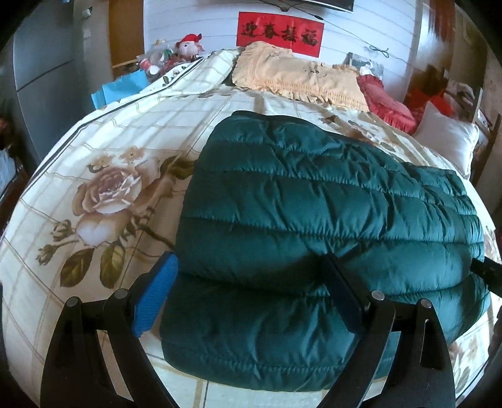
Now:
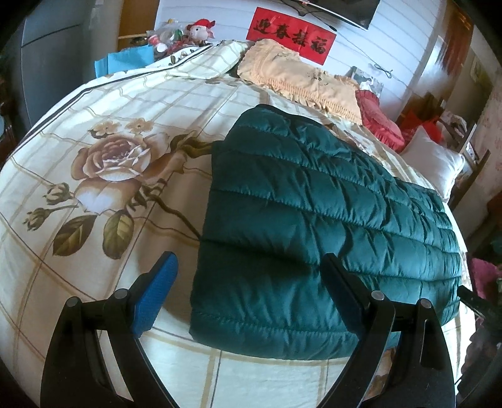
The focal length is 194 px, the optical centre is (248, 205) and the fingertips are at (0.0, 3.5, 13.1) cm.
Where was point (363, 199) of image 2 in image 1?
[354, 204]
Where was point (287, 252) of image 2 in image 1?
[253, 284]
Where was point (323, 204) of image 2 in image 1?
[299, 220]
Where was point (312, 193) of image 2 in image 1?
[284, 209]
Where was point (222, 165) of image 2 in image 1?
[190, 188]
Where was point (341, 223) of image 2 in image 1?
[325, 240]
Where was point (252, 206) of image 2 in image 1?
[216, 232]
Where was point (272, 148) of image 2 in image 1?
[241, 161]
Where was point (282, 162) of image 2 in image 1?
[251, 175]
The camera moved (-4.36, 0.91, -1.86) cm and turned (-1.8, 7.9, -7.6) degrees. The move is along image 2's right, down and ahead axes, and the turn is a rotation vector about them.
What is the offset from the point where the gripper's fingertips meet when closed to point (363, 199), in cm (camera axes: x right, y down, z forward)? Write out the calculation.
In image 1: (354, 204)
Lens distortion: too large to triangulate
Depth by eye ≈ 15.0 cm
Right of the camera ≈ 10.3 cm
Down from the camera ≈ -0.5 cm
Offset = (right, down, depth) - fingertips = (10.3, -0.5, 15.0) - (0.0, 3.5, 13.1) = (10.3, -4.0, 1.9) cm
Would closing now pinch that exact spot? no
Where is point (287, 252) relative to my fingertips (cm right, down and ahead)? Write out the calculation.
In image 1: (253, 284)
Lens distortion: small
Corrected for the turn = (253, 284) rotated by (1.8, -7.9, 7.6) degrees = (216, 276)
Parallax in x = 216 - 287 = -71 px
Pixels from centre = 216 - 248 = -32 px
Depth = (focal length · move right - pixels from centre · move ahead) / parallax = (194 · (-4.36) - (-32) · (-1.86)) / (-71) = (-845.84 - 59.52) / (-71) = -905.36 / (-71) = 12.8 cm
Right of the camera ≈ 2.7 cm
Down from the camera ≈ 3.2 cm
Offset = (right, down, depth) - fingertips = (2.7, 3.2, 12.8) - (0.0, 3.5, 13.1) = (2.7, -0.3, -0.3) cm
Would closing now pinch that exact spot? maybe
